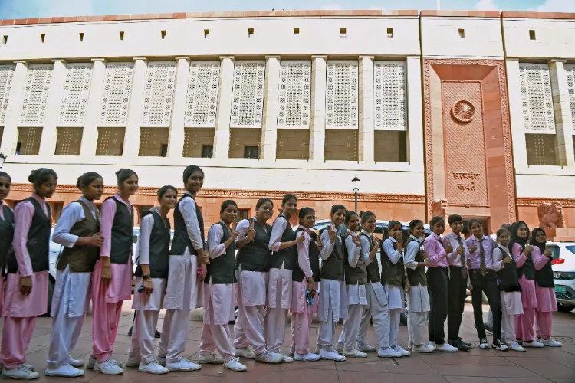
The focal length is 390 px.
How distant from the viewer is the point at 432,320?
5.05 meters

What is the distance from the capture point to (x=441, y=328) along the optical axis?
498cm

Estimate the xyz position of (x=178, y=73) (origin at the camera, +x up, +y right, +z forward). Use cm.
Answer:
(550, -511, 1819)

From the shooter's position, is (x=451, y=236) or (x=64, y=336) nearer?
(x=64, y=336)

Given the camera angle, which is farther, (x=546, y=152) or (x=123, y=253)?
(x=546, y=152)

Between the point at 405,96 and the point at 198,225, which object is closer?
the point at 198,225

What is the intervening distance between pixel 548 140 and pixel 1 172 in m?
20.8

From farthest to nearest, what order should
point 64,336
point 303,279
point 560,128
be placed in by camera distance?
point 560,128, point 303,279, point 64,336

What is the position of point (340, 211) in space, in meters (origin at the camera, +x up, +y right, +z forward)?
(-0.23, 0.62, 4.62)

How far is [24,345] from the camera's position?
11.1 feet

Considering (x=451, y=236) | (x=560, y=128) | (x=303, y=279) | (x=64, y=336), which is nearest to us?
(x=64, y=336)

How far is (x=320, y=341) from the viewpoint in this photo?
14.5 feet

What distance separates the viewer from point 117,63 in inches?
745

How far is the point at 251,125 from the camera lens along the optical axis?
58.2 ft

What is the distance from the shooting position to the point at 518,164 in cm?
1678

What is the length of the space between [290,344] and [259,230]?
1.77 m

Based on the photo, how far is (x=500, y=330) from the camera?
16.9 feet

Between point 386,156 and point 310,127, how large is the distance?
12.8ft

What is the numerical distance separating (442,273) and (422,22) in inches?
642

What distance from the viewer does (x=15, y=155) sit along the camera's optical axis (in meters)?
18.3

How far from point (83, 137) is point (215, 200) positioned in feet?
22.6

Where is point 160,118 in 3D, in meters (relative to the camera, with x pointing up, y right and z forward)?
(3.41, -5.90, 18.09)

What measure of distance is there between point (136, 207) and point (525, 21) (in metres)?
19.8
